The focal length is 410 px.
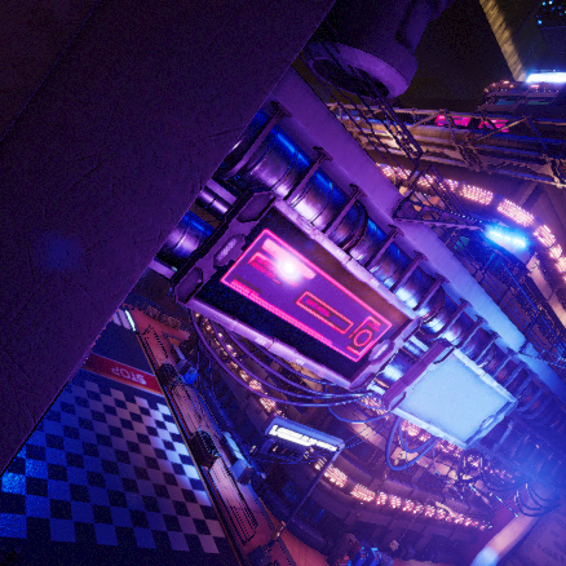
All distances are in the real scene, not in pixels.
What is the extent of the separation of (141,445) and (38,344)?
63.1 feet

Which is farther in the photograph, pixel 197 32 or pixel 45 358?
pixel 45 358

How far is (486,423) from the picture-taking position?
18.8m

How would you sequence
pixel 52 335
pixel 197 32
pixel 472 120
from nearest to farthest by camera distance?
pixel 197 32, pixel 52 335, pixel 472 120

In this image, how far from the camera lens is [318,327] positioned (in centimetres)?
1120

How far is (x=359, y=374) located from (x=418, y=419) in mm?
4569

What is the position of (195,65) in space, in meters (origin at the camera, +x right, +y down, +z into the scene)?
(-1.32, -3.28, 5.86)

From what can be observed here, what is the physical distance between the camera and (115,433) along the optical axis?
2268 centimetres

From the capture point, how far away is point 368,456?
86.3 ft

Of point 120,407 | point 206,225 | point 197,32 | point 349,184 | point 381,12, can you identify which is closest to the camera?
point 197,32

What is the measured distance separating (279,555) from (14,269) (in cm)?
2282

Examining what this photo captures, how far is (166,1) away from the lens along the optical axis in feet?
17.4

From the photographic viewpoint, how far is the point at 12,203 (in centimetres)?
537

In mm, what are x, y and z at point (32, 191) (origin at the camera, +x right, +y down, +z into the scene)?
(-3493, -1278, 5440)

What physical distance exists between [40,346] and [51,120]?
11.4 feet

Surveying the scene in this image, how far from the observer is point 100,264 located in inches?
250

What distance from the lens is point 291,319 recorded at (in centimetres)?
1062

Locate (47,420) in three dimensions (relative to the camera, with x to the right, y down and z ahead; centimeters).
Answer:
(-1144, 656, 1988)

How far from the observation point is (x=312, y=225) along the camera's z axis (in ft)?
29.8

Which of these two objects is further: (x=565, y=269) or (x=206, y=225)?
(x=565, y=269)

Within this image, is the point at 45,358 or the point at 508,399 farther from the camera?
the point at 508,399

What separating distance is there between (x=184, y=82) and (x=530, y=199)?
27483 millimetres

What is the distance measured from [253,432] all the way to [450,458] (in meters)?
14.2
